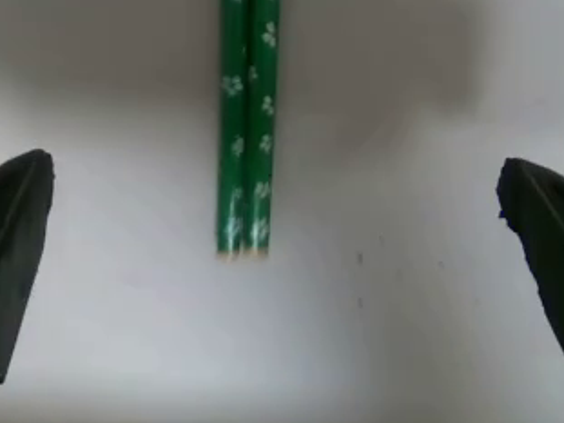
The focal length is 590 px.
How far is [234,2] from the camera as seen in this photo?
13.4 centimetres

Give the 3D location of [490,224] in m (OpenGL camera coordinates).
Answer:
(0.055, -0.003, -0.162)

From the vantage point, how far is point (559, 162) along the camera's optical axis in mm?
156

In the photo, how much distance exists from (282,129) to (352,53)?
0.99 inches

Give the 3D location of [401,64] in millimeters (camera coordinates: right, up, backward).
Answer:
(28, 35, -143)

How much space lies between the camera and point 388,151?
152 mm

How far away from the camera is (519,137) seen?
0.152 metres

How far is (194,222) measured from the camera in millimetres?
159

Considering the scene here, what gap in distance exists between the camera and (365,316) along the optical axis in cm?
17.5

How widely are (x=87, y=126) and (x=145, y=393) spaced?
88 mm

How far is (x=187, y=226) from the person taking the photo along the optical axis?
159mm

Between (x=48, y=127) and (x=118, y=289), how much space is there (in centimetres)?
5.0

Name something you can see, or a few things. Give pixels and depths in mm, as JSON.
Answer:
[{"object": "chopsticks", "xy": [247, 98], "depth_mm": 145}]

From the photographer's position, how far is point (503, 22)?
0.140 meters

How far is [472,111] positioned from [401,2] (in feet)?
0.107
